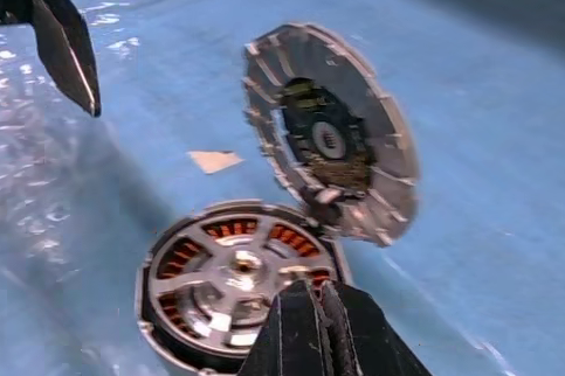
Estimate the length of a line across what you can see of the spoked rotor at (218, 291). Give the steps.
Physical span ≈ 8.8 cm
Edge pixels: (156, 349), (301, 215)
Span in the image = √((301 − 156)² + (349 − 215)²) = 197 px
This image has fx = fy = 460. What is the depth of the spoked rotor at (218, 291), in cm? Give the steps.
Distance = focal length × physical span ÷ span in the image = 460 × 8.8 ÷ 197 = 20.5 cm
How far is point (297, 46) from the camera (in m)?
0.16
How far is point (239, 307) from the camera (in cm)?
18.8
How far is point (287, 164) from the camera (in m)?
0.21
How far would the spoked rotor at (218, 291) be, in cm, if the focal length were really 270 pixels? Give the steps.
Distance = focal length × physical span ÷ span in the image = 270 × 8.8 ÷ 197 = 12.1 cm
